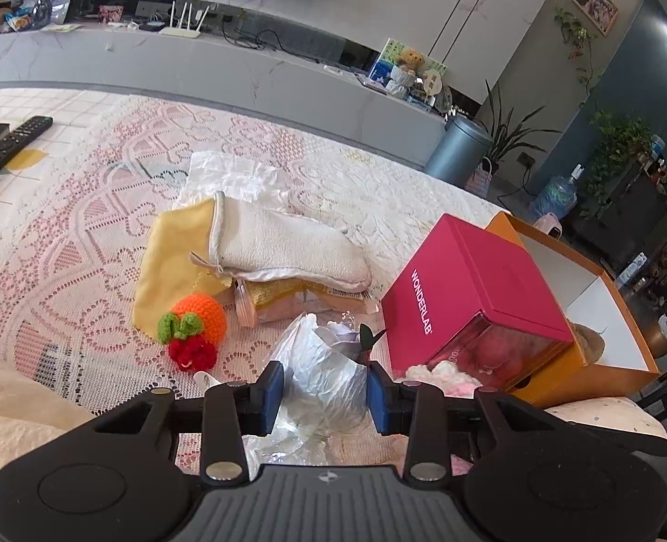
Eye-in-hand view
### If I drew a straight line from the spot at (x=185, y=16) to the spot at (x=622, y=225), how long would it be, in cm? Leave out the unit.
354.3

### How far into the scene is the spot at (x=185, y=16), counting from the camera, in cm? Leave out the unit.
129.2

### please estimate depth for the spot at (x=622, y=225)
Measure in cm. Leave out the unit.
228.1

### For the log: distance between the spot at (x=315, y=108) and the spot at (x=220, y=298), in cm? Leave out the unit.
158.6

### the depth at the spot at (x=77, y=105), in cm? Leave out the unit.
39.5

